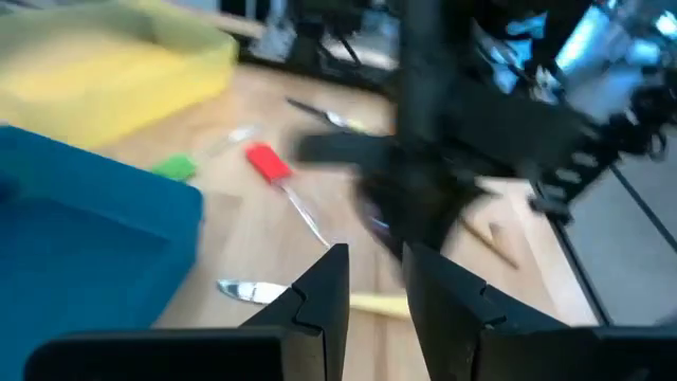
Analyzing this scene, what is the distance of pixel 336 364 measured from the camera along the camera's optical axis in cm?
7.6

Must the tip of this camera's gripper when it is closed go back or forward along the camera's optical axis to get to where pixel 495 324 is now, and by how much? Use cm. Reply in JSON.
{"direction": "back", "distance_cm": 5.2}

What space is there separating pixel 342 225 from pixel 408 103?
0.619ft

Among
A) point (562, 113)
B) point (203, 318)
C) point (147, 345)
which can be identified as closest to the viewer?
point (147, 345)

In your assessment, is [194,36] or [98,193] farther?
[194,36]

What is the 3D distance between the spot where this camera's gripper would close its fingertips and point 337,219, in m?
0.25

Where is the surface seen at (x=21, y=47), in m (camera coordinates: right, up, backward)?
(-0.380, 0.175, -0.405)

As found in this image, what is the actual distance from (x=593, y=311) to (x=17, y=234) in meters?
0.54

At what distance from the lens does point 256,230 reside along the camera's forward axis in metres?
0.33

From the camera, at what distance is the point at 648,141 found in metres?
0.59

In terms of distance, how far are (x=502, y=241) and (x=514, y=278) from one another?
0.162ft

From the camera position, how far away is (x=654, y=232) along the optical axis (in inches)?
76.51

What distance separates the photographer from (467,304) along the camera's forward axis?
6.6 centimetres

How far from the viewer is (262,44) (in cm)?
56.5

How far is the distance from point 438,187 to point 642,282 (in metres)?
2.03

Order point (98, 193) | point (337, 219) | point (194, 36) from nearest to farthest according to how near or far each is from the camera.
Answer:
point (98, 193)
point (337, 219)
point (194, 36)

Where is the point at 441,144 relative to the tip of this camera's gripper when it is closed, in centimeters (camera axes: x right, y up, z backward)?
(4.7, 4.7, -8.6)

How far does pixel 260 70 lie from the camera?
0.55m

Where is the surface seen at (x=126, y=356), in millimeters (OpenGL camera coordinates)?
(-23, -17, -36)

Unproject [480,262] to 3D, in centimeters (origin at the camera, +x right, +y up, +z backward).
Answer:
(14.6, -7.2, -35.8)

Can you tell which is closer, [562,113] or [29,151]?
[562,113]

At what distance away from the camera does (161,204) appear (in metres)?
0.29

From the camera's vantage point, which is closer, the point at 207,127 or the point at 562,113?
the point at 562,113

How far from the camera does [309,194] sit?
37.8 centimetres

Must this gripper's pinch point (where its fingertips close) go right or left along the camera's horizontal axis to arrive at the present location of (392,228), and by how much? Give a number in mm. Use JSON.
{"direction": "right", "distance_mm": 22}

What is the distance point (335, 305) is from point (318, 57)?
1.821 feet

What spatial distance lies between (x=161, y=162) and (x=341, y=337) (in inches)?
13.63
